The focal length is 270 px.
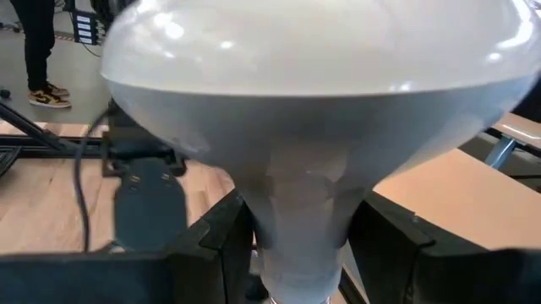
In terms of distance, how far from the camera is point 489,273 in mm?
41

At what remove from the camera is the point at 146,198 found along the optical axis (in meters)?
0.240

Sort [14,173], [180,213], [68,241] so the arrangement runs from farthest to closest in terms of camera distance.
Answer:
1. [14,173]
2. [68,241]
3. [180,213]

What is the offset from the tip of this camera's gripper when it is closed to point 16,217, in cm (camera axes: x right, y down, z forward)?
(-46.3, 9.9, 37.2)

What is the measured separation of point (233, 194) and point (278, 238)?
0.020 metres

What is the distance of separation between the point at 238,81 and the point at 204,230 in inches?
1.51

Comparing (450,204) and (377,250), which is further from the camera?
(450,204)

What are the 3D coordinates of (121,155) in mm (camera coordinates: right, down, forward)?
(-157, 4, 288)

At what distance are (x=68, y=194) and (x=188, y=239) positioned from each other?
639 millimetres

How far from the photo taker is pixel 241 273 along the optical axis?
0.086 m

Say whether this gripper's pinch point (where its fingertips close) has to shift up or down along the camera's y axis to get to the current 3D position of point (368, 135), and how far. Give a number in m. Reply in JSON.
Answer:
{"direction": "up", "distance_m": 0.022}

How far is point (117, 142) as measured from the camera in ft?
0.955

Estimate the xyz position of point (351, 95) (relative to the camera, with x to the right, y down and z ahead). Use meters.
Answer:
(0.014, -0.009, 0.045)

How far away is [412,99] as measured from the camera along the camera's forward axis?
4.5 centimetres

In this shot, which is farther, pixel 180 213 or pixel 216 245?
pixel 180 213

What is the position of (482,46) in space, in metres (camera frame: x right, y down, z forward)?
(0.038, -0.019, 0.048)

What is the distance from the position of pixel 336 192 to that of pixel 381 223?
0.056ft

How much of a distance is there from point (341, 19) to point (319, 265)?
0.075 meters

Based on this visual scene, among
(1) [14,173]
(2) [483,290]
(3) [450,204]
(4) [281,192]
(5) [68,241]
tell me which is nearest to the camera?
(2) [483,290]

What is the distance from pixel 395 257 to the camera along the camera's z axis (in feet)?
0.214

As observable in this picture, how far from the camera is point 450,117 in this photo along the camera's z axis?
0.161 ft

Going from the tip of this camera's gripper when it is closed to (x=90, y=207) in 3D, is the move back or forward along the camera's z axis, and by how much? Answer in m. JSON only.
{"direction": "forward", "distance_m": 0.428}

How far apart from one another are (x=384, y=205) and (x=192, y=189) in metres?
0.620

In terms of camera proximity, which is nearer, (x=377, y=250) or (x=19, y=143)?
(x=377, y=250)

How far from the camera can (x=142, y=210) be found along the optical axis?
23.6cm

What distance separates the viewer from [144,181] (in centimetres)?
24.4

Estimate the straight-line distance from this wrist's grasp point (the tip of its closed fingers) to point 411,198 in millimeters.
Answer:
690
